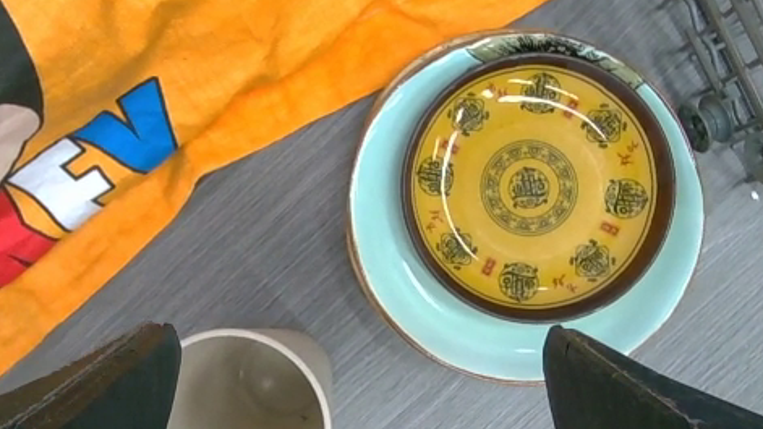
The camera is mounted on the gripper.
Does a leftward nudge carry the green plate located at column 527, row 201 toward the centre or away from the centre of the image? -> Toward the centre
After spinning the image a full circle, would the cup located at column 243, row 428 lie left or right of centre? -> Left
